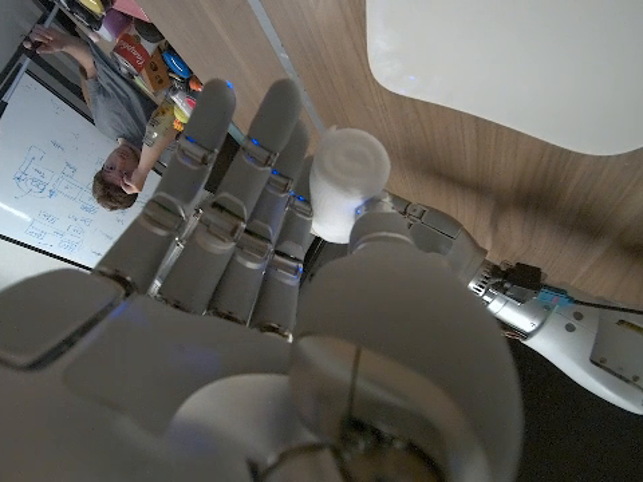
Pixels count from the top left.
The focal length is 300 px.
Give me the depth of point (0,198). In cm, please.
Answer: Approximately 130.3 cm
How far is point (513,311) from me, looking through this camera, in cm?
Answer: Approximately 36.6 cm
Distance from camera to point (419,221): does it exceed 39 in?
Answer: No
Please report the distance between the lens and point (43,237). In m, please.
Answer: Approximately 1.502 m
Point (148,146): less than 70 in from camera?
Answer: Yes
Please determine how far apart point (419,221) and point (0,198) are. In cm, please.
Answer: Approximately 200.5 cm
